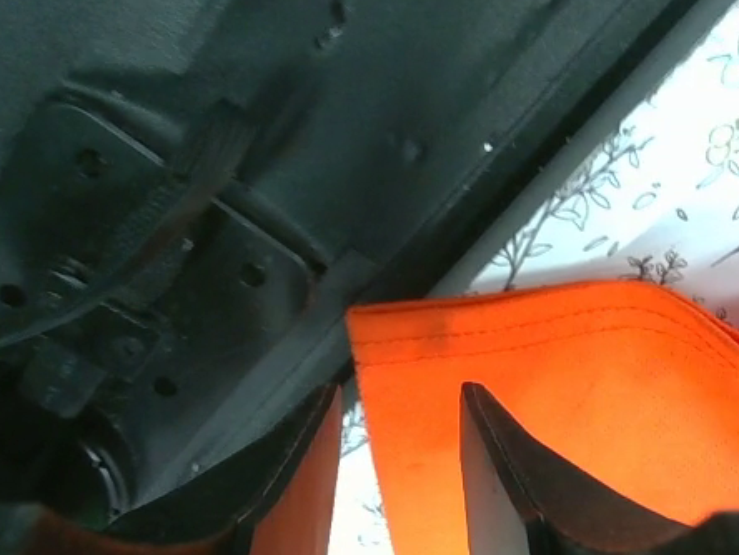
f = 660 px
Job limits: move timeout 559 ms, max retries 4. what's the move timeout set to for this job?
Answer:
559 ms
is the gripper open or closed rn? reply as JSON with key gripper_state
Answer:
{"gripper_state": "open"}
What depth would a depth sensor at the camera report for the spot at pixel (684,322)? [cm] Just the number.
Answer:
14.4
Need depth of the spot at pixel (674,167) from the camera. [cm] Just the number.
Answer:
14.0
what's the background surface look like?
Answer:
white with a leafy line-drawn print
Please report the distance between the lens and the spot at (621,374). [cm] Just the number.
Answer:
15.6
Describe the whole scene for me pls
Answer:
Two dark gripper fingers reach in from the bottom edge, over a bright orange piece of fabric with a stitched edge. A big dark panel with holes and a cable-like strip fills the upper left. White material with a line-drawn plant pattern shows along the right and below.
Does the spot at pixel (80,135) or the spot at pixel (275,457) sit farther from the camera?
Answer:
spot at pixel (80,135)
